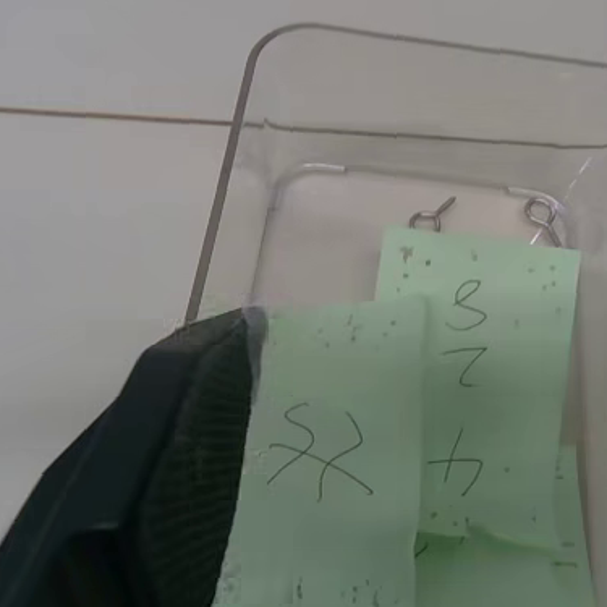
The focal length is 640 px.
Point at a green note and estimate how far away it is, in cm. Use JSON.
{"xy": [502, 298], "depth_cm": 19.1}
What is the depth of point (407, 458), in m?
0.17
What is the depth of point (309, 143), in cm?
22.4
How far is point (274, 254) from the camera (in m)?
0.21
